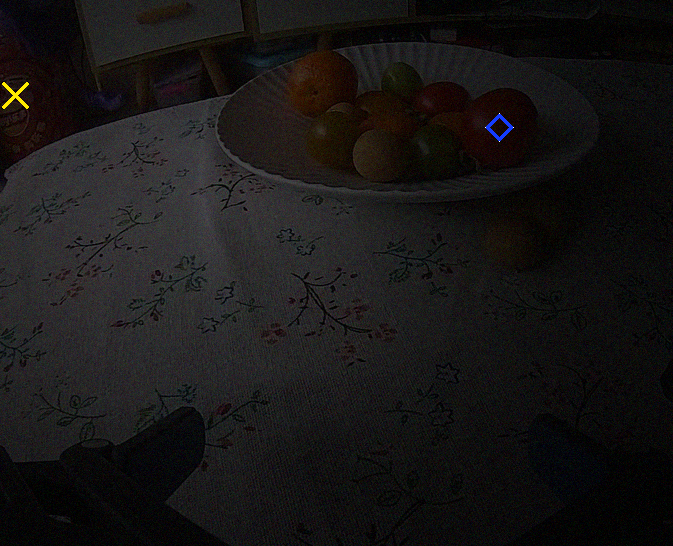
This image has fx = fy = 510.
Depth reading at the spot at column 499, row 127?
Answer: around 21.5 centimeters
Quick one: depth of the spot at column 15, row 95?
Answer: around 101.8 centimeters
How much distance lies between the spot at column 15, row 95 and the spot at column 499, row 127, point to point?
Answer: around 124.5 centimeters
